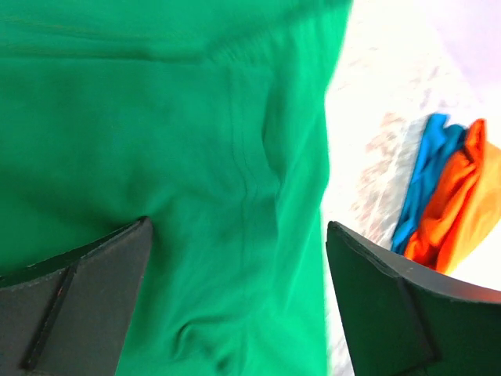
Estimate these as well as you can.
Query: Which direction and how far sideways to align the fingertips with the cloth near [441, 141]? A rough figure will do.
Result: Something like 24cm right.
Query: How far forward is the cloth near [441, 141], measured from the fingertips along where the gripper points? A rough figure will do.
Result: It's 21cm.
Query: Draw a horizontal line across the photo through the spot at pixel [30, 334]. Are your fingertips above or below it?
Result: In the photo, the fingertips are above the spot at pixel [30, 334].
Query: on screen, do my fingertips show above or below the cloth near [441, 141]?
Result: In the picture, the fingertips are below the cloth near [441, 141].
